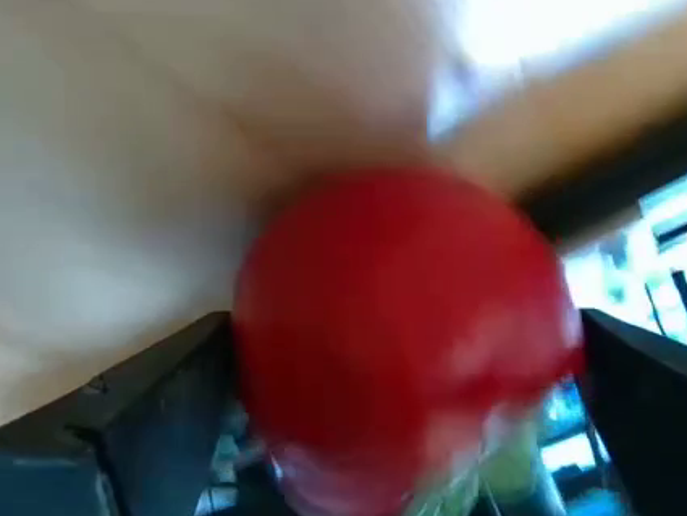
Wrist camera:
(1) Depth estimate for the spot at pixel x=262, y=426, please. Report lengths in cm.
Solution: 9
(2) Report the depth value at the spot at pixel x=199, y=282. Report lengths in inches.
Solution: 5
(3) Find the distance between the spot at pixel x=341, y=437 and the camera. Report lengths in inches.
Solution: 3
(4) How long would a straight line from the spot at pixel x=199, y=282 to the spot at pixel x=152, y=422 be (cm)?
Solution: 7
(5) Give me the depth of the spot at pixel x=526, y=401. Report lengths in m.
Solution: 0.09
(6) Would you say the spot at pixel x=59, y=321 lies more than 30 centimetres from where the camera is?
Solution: no
